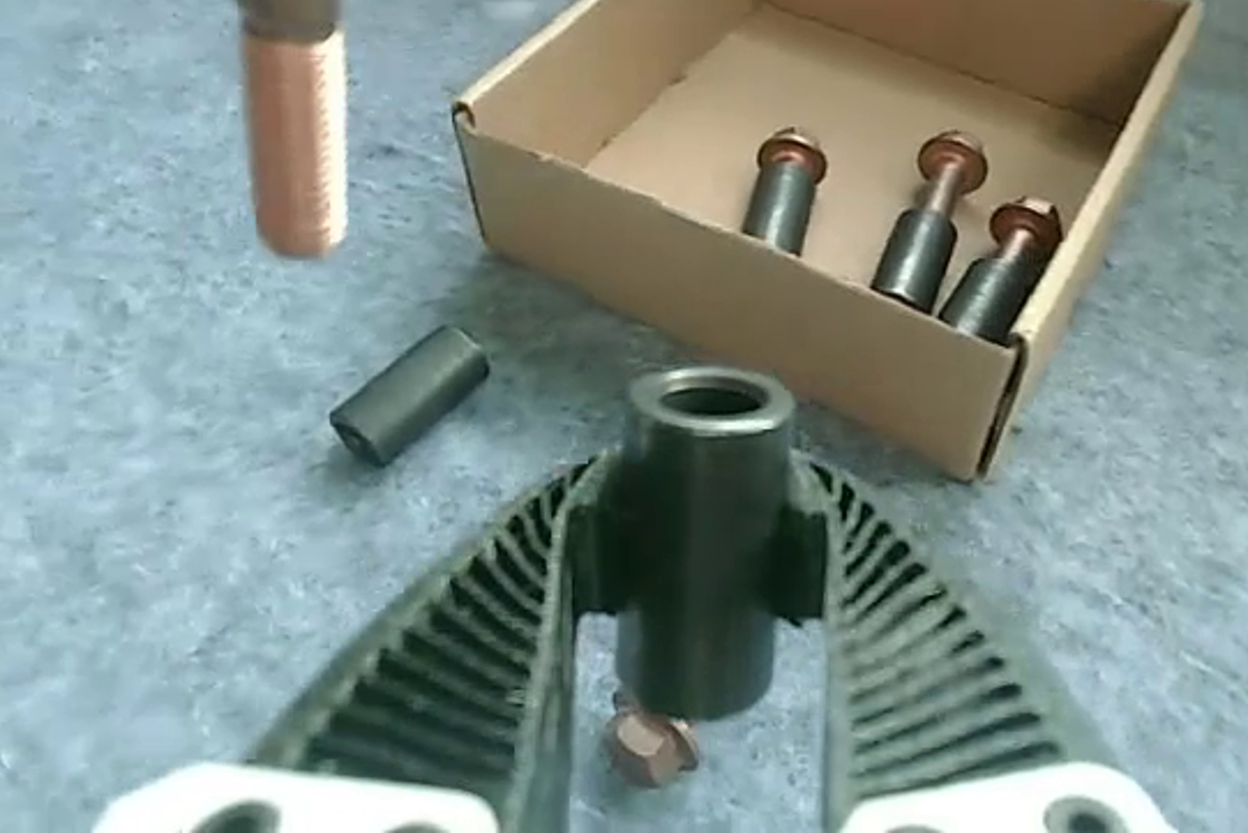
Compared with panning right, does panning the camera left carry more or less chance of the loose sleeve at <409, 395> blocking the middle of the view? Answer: more
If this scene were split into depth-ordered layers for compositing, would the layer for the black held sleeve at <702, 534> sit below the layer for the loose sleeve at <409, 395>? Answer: no
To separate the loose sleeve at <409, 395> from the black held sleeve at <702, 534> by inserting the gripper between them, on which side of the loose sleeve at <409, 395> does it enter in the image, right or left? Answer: right
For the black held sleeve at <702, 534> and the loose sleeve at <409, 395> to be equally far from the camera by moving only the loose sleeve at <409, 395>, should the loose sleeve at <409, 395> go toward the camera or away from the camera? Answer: toward the camera
